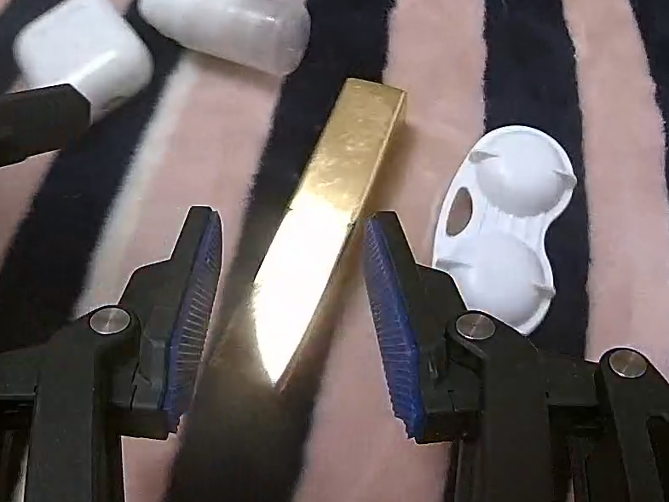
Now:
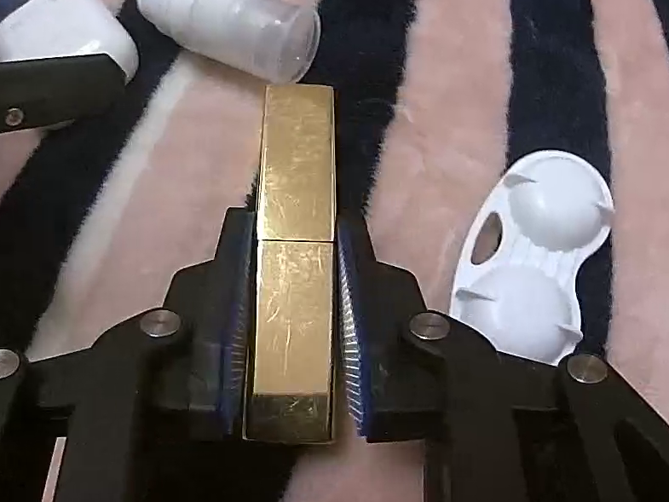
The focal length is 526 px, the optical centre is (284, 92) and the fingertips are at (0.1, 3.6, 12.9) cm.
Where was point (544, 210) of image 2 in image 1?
[509, 181]
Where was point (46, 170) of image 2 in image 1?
[70, 168]
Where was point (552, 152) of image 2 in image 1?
[514, 127]
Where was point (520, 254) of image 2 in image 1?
[490, 223]
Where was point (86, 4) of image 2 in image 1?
[102, 11]
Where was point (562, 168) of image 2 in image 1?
[523, 141]
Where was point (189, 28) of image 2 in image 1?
[189, 30]
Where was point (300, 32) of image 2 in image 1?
[291, 27]
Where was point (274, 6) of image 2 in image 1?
[266, 4]
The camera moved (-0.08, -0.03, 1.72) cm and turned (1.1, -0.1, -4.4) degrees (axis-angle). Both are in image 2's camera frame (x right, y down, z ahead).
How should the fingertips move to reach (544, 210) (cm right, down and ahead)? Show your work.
Match in image 1: (509, 181)
Lens distortion: too large to triangulate
Depth by eye ≈ 11.1 cm
Right of the camera ≈ 6.1 cm
Down from the camera ≈ 2.8 cm
From the fingertips = (right, down, depth) - fingertips = (6.1, 2.8, 11.1) - (0.1, 3.6, 12.9) = (6.0, -0.8, -1.8) cm
Between the fingers? no
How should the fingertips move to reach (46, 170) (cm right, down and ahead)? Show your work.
Match in image 1: (70, 168)
Lens distortion: too large to triangulate
Depth by eye ≈ 14.6 cm
Right of the camera ≈ -7.2 cm
Down from the camera ≈ 2.3 cm
From the fingertips = (right, down, depth) - fingertips = (-7.2, 2.3, 14.6) - (0.1, 3.6, 12.9) = (-7.3, -1.3, 1.7) cm
Between the fingers? no
